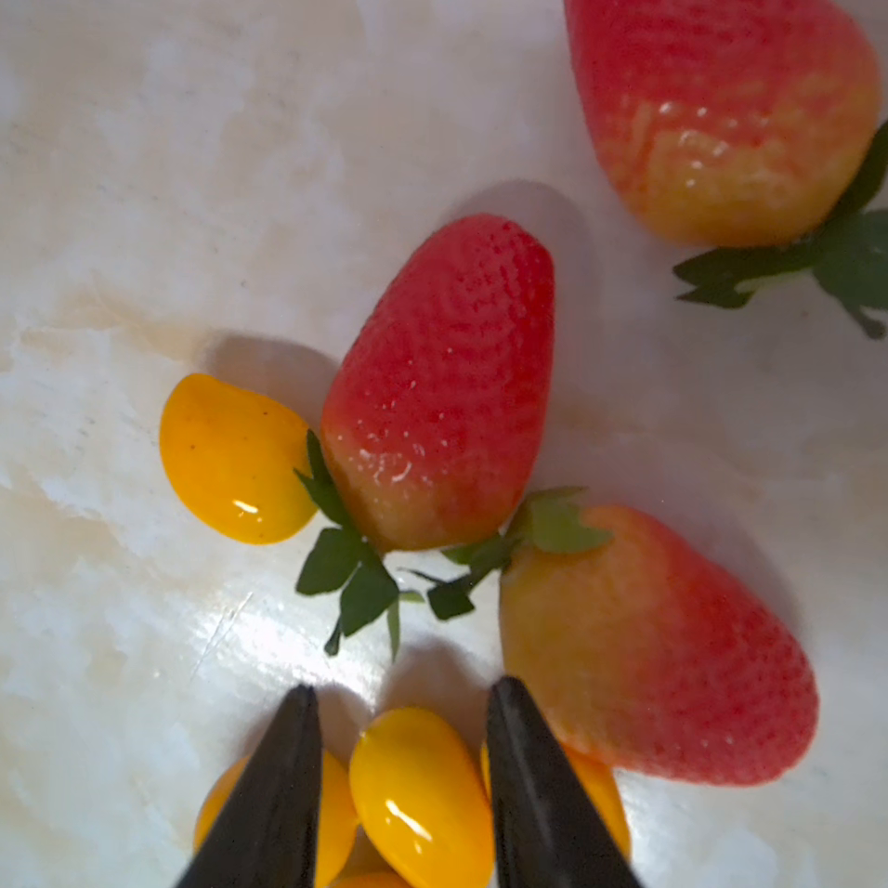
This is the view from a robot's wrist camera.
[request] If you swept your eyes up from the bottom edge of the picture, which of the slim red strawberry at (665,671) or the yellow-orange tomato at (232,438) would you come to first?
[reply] The slim red strawberry
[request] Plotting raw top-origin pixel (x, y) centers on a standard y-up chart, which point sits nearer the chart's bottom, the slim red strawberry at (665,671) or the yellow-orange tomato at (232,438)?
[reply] The yellow-orange tomato
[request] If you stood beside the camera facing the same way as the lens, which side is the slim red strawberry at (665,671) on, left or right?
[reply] Right
